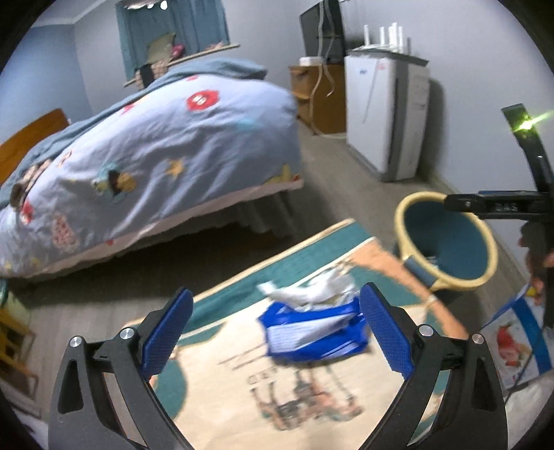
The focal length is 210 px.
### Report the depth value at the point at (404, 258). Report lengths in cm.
31.8

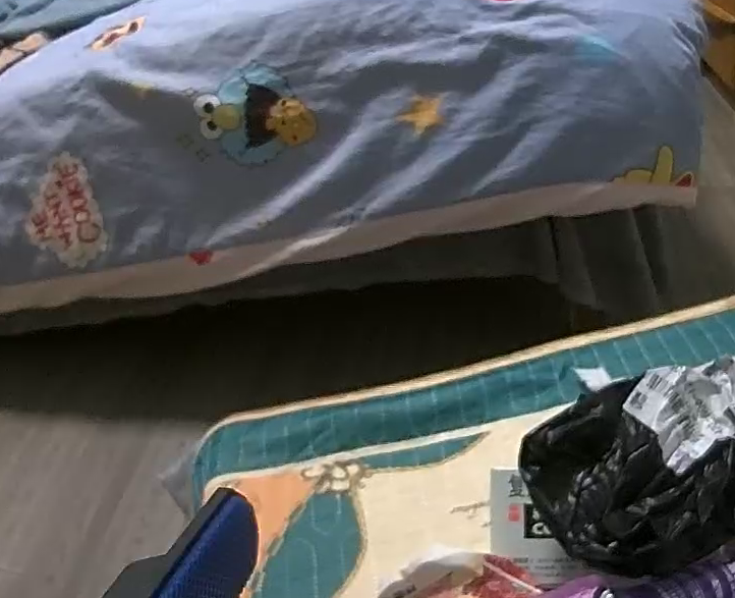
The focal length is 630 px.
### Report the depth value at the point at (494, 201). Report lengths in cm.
60.1

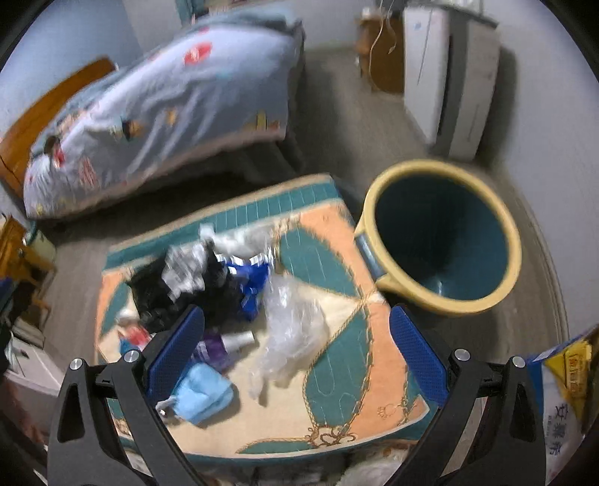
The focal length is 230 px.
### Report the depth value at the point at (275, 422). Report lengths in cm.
20.5

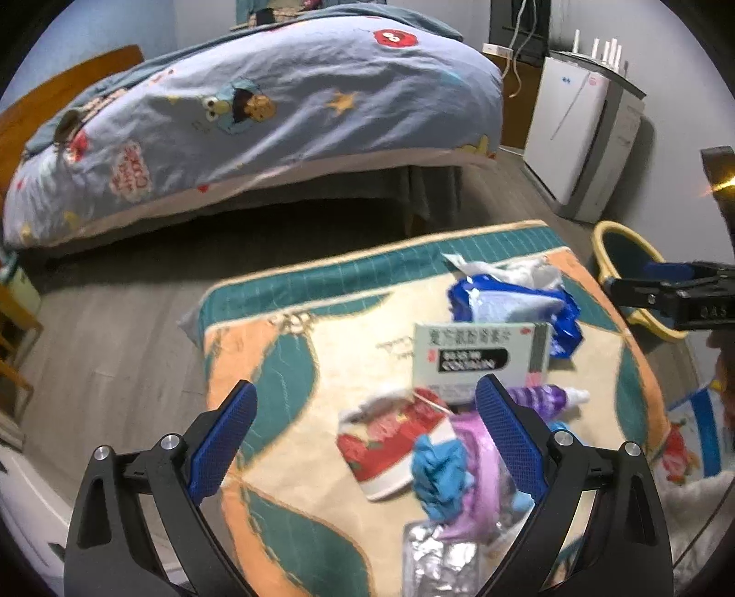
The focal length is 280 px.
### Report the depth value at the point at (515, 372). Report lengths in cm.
22.1

